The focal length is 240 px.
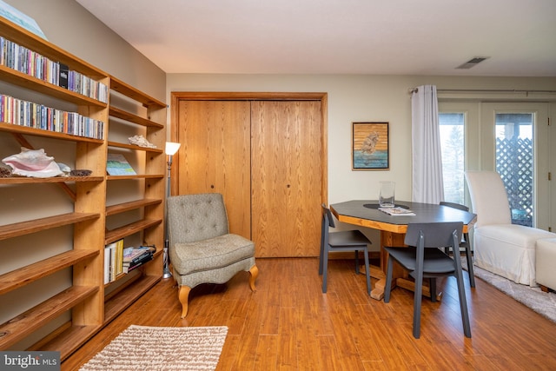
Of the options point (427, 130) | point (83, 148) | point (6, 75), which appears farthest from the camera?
point (427, 130)

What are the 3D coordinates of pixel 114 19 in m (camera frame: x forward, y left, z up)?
(1.99, 1.38, 1.40)

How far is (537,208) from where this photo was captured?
10.6ft

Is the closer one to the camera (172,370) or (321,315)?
(172,370)

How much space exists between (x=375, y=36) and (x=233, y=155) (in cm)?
206

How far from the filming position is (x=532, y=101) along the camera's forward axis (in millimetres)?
3230

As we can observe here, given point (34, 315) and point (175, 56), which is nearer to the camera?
point (34, 315)

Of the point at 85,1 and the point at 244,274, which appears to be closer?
the point at 85,1

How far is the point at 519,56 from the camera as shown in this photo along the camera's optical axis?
2637 millimetres

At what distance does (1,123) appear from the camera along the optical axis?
108 cm

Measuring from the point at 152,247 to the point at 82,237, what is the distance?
2.46 ft

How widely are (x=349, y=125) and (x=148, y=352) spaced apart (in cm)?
306

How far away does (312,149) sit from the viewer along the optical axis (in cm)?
321

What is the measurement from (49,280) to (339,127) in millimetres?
3156

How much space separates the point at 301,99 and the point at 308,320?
2.61 metres

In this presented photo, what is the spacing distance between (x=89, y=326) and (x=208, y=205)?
134cm

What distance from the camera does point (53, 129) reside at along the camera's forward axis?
1372 mm

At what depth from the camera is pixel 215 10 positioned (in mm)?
1881

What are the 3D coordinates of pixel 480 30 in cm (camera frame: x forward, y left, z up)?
(214, -184, 140)

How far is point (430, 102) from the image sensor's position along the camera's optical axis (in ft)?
9.95

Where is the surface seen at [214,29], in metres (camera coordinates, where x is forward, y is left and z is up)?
(2.13, 0.58, 1.41)

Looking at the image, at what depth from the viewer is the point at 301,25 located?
6.78 ft

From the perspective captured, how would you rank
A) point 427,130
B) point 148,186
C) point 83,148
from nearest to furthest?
point 83,148
point 148,186
point 427,130
